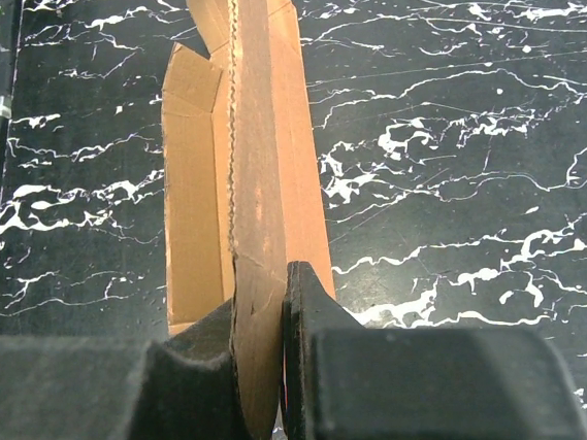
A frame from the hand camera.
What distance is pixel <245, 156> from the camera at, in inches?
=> about 4.2 inches
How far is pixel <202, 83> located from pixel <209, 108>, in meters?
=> about 0.019 meters
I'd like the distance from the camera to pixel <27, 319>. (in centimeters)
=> about 30.0 centimeters
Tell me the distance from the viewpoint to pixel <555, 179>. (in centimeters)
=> about 29.8 centimeters
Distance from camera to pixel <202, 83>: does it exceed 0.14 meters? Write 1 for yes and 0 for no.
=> 1
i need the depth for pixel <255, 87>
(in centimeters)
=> about 12.3 centimeters
